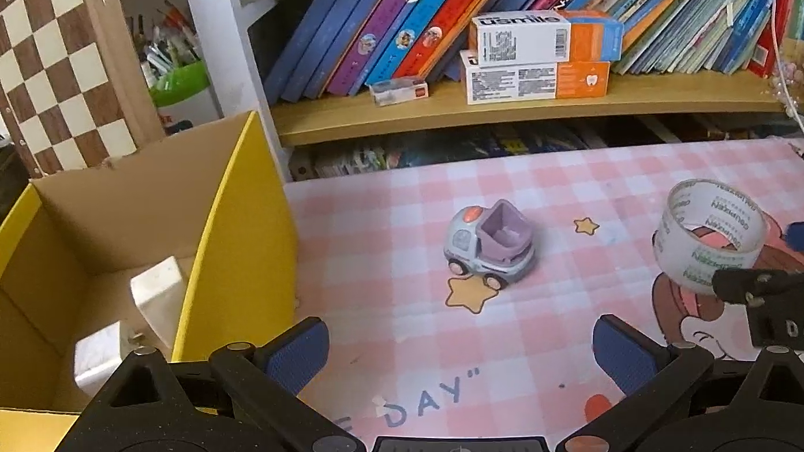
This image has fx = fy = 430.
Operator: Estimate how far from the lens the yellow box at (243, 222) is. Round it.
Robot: 22 centimetres
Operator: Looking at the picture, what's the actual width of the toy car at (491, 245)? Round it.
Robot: 6 centimetres
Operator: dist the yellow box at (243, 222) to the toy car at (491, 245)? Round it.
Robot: 15 centimetres
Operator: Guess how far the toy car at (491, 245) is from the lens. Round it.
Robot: 27 centimetres
